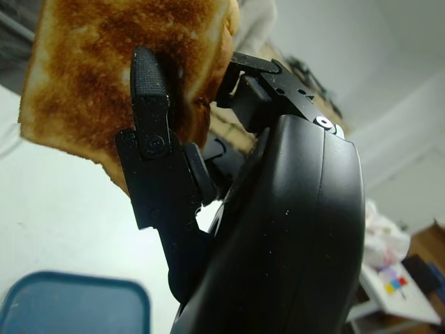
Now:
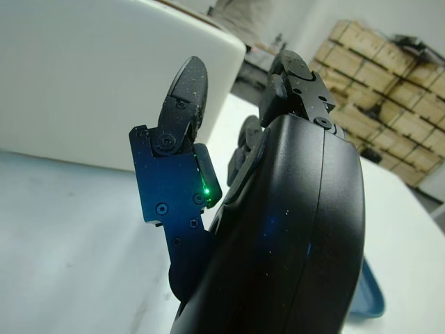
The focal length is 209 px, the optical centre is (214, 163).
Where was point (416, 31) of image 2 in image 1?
[303, 56]
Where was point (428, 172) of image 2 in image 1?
hidden
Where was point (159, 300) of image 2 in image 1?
out of view
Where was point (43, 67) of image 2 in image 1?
out of view
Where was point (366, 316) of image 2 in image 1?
out of view
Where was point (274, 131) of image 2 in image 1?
on the gripper
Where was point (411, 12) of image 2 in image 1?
[302, 38]
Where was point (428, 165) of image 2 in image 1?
hidden
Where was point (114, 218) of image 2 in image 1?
out of view
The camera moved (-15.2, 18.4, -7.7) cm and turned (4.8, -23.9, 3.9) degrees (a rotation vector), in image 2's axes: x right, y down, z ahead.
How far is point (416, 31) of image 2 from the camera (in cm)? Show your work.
Same point in image 1: (303, 56)
Lens distortion: too large to triangulate
Depth by eye ≈ 242.5 cm
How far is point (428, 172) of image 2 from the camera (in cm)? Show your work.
Same point in image 1: hidden, so can't triangulate
Depth by eye ≈ 275.1 cm
